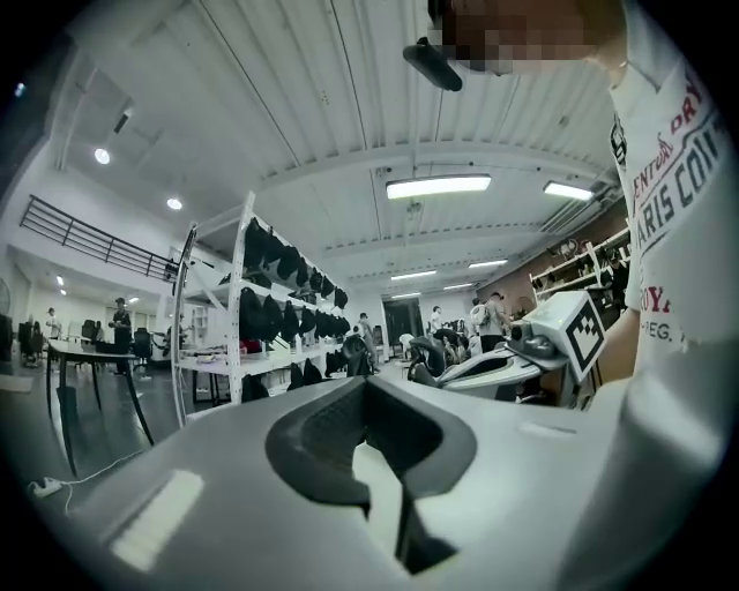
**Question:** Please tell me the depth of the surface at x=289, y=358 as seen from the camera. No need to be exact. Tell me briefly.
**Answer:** Roughly 1.1 meters.

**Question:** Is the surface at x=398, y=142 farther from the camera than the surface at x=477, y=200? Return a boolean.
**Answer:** False

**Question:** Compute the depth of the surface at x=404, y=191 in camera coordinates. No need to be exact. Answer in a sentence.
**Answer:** The camera is 1.7 meters from the surface at x=404, y=191.

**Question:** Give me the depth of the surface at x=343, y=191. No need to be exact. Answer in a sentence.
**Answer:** The depth is 2.1 meters.

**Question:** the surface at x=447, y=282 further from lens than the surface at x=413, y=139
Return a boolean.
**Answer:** True

